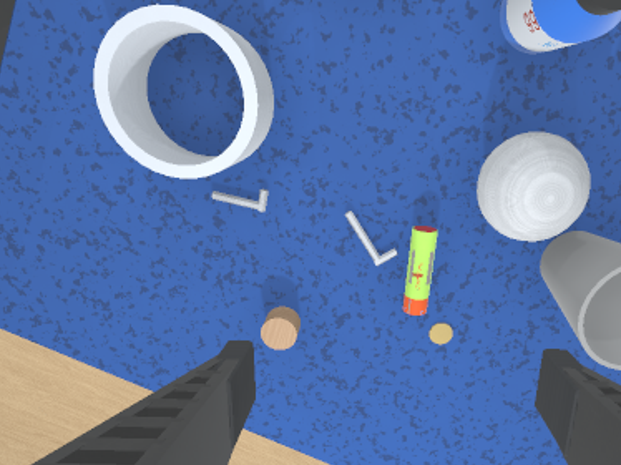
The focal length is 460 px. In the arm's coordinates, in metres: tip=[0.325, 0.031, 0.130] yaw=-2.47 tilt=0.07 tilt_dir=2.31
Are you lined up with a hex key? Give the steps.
Hex key: at (367, 241)
Spot straight below the gripper: (381, 213)
Gap right in the image ~ -0.009 m
Gap up in the image ~ -0.020 m
Image right, in the arm's axes = (cos(yaw), sin(yaw)) = (cos(-2.47), sin(-2.47)) = (-0.783, -0.622)
Image up, in the arm's axes = (-sin(yaw), cos(yaw)) = (0.622, -0.783)
Move = gap right * image right + gap up * image up = -0.009 * (-0.783, -0.622) + (-0.020) * (0.622, -0.783) = (-0.005, 0.021) m
New position = tip + move = (0.325, 0.031) + (-0.005, 0.021) = (0.320, 0.052) m
Distance to move = sqrt((-0.005)**2 + 0.021**2) = 0.022 m
Lined up (within 0.02 m)? 0.022 >= 0.02, so no
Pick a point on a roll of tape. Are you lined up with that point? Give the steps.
Roll of tape: at (130, 93)
Spot straight below the gripper: (381, 213)
Gap right in the image ~ -0.158 m
Gap up in the image ~ 0.074 m
Image right, in the arm's axes = (cos(yaw), sin(yaw)) = (cos(-2.47), sin(-2.47)) = (-0.783, -0.622)
Image up, in the arm's axes = (-sin(yaw), cos(yaw)) = (0.622, -0.783)
Move = gap right * image right + gap up * image up = -0.158 * (-0.783, -0.622) + 0.074 * (0.622, -0.783) = (0.170, 0.040) m
New position = tip + move = (0.325, 0.031) + (0.170, 0.040) = (0.495, 0.071) m
Distance to move = sqrt(0.170**2 + 0.040**2) = 0.175 m
Lined up (within 0.02 m)? 0.175 >= 0.02, so no
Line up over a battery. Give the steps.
Battery: at (419, 269)
Spot straight below the gripper: (381, 213)
Gap right in the image ~ 0.028 m
Gap up in the image ~ -0.037 m
Image right, in the arm's axes = (cos(yaw), sin(yaw)) = (cos(-2.47), sin(-2.47)) = (-0.783, -0.622)
Image up, in the arm's axes = (-sin(yaw), cos(yaw)) = (0.622, -0.783)
Move = gap right * image right + gap up * image up = 0.028 * (-0.783, -0.622) + (-0.037) * (0.622, -0.783) = (-0.045, 0.012) m
New position = tip + move = (0.325, 0.031) + (-0.045, 0.012) = (0.280, 0.043) m
Distance to move = sqrt((-0.045)**2 + 0.012**2) = 0.047 m
Lined up to begin with (within 0.02 m)? 0.047 >= 0.02, so no
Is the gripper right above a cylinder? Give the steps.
Cylinder: at (281, 327)
Spot straight below the gripper: (381, 213)
Gap right in the image ~ -0.071 m
Gap up in the image ~ -0.085 m
Image right, in the arm's axes = (cos(yaw), sin(yaw)) = (cos(-2.47), sin(-2.47)) = (-0.783, -0.622)
Image up, in the arm's axes = (-sin(yaw), cos(yaw)) = (0.622, -0.783)
Move = gap right * image right + gap up * image up = -0.071 * (-0.783, -0.622) + (-0.085) * (0.622, -0.783) = (0.003, 0.111) m
New position = tip + move = (0.325, 0.031) + (0.003, 0.111) = (0.328, 0.142) m
Distance to move = sqrt(0.003**2 + 0.111**2) = 0.111 m
Lined up (within 0.02 m)? 0.111 >= 0.02, so no
